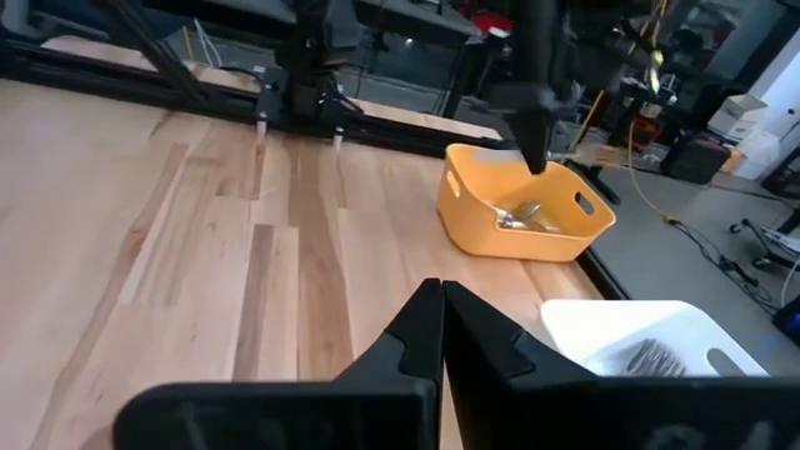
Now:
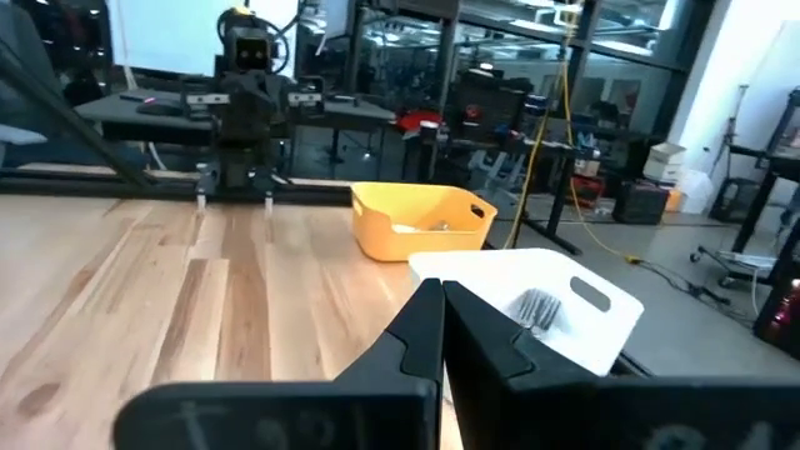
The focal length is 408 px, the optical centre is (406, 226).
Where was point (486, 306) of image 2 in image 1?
on the gripper
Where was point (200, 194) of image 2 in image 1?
[261, 120]
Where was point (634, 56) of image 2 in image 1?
out of view
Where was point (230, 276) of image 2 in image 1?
[302, 260]
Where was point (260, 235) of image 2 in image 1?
[330, 192]
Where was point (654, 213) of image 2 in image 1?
[707, 172]
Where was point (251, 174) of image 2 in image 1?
[321, 101]
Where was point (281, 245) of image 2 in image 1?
[355, 211]
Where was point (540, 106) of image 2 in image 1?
[628, 33]
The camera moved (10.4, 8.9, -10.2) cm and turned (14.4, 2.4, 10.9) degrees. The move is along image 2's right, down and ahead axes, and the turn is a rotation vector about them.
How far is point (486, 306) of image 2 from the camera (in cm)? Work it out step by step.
In image 1: it moves with the camera, so can't triangulate
Depth by eye ≈ 8.6 cm
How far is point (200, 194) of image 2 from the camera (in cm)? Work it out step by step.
In image 1: (261, 120)
Lens distortion: small
Without the rotation = (261, 120) rotated by (-14.4, -2.4, -10.9) degrees = (238, 254)
Disparity in y = 254 − 194 = 60 px
Pixels from centre = 254 − 226 = 28 px
Depth = (focal length × move down − pixels from centre × move ahead) / disparity = (408 × 8.9 − 28 × (-10.2)) / 60 = (3631.2 − (-285.6)) / 60 = 3916.8 / 60 = 65.3 cm
